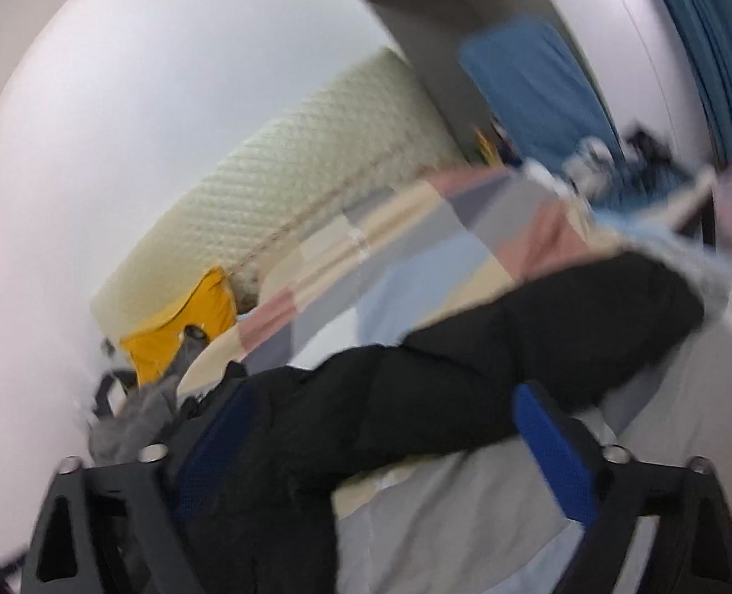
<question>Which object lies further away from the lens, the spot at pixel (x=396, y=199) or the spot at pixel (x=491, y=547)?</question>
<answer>spot at pixel (x=396, y=199)</answer>
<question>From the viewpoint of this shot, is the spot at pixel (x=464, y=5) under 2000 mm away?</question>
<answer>Yes.</answer>
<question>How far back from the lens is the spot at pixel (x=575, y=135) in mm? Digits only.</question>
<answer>743</answer>
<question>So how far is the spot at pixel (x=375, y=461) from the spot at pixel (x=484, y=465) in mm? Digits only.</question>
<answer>108</answer>
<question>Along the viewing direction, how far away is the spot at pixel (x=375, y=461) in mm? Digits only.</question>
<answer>312</answer>
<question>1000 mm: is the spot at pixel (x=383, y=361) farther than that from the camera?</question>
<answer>No.</answer>
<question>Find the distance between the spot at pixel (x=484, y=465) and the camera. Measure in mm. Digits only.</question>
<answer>261</answer>
